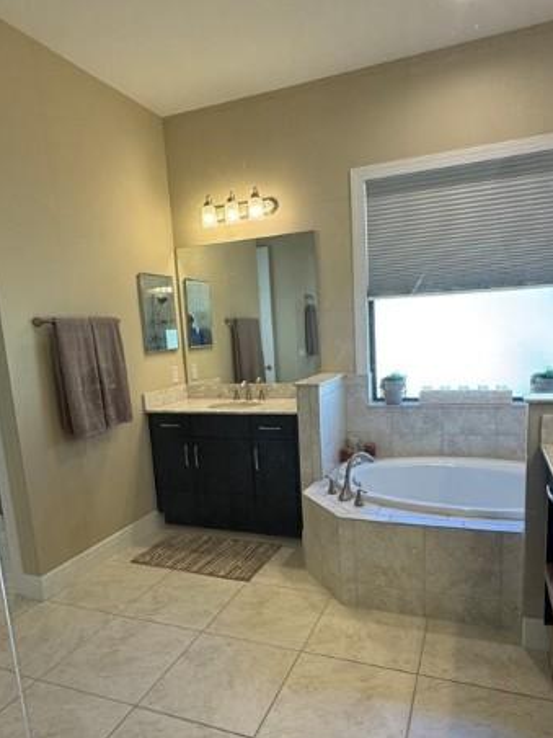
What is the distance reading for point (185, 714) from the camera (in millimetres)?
1715

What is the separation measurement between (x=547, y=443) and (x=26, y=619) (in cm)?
256

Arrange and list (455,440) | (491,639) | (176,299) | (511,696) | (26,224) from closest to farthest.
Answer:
(511,696)
(491,639)
(26,224)
(455,440)
(176,299)

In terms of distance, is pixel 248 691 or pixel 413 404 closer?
pixel 248 691

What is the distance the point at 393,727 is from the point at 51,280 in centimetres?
265

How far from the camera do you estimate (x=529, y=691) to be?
1736 millimetres

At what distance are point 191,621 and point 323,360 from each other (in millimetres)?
1881

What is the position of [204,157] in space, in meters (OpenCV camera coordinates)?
(-0.51, -1.47, 3.71)

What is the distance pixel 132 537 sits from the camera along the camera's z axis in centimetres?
326

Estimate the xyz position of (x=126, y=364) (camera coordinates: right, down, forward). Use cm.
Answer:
(-99, 0, 329)

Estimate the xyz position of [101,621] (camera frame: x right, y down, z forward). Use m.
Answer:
(-0.87, 1.27, 2.36)

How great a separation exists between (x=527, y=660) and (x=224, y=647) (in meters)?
1.28

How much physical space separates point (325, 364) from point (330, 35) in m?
1.87

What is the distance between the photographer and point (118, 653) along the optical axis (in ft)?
6.86

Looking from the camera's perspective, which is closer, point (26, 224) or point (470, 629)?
point (470, 629)

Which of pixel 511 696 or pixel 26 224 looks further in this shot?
pixel 26 224

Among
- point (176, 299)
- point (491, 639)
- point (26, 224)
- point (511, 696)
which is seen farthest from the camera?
point (176, 299)

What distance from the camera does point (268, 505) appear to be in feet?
10.4

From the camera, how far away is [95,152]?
3160mm

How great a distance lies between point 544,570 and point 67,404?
8.18 ft

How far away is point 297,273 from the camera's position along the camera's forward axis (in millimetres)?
3496

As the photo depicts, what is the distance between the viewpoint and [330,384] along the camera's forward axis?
3.17 meters

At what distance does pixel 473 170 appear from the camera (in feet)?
10.2
